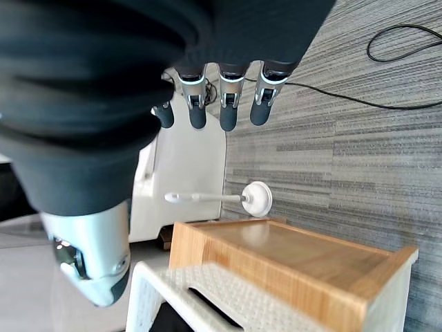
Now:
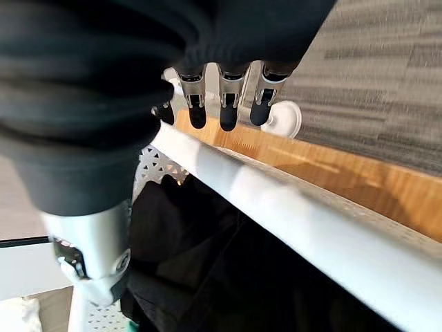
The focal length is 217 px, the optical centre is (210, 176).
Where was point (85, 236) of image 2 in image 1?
on the gripper
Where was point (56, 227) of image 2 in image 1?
on the gripper
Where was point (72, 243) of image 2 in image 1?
on the gripper
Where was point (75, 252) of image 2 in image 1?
on the gripper
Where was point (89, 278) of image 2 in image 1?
on the gripper
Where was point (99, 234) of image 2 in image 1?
on the gripper
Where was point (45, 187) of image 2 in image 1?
on the gripper
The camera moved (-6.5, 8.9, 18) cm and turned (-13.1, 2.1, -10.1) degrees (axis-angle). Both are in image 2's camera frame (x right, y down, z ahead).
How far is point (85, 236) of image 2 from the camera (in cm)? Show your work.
Same point in image 1: it moves with the camera, so can't triangulate
Depth ≈ 6.8 cm
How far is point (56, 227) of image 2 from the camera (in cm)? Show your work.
Same point in image 1: it moves with the camera, so can't triangulate
Depth ≈ 6.8 cm
